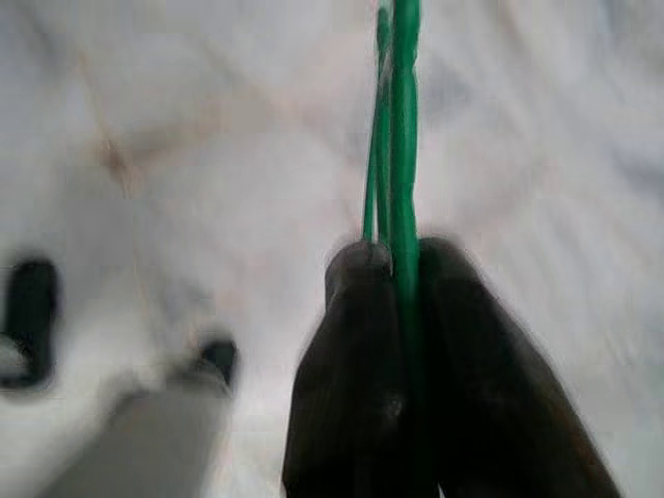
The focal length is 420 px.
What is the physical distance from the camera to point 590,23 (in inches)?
32.27

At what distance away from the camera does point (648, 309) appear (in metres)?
0.81

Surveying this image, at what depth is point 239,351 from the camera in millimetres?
626

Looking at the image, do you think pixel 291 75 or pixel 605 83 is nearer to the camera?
pixel 291 75

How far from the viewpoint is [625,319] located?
0.80 metres

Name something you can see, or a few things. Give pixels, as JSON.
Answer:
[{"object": "thin green hanger", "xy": [399, 125]}]

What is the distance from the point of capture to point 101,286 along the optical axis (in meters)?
0.59

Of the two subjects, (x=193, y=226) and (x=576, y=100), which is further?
(x=576, y=100)

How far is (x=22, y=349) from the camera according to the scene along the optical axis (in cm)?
55.3

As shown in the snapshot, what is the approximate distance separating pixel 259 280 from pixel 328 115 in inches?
11.06

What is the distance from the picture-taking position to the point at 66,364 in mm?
581

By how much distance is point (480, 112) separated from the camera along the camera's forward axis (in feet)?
2.44

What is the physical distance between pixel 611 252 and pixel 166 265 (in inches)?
31.63

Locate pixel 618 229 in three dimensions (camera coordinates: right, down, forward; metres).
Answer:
(0.556, -0.032, 0.810)

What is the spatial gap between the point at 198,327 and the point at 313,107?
381 millimetres

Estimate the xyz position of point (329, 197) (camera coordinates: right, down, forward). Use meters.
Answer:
(-0.006, -0.076, 0.657)

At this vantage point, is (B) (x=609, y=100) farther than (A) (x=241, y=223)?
Yes

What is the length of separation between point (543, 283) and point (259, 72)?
0.61 meters
